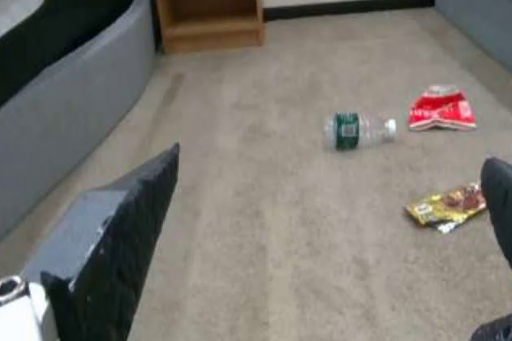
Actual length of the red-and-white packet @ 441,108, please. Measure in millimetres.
I'd say 156mm.
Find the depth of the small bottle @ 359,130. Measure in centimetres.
I'd say 95cm.
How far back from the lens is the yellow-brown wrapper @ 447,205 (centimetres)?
That's 77cm.
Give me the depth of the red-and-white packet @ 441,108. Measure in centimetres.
That's 103cm.
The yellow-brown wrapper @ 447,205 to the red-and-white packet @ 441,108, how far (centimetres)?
About 33cm.
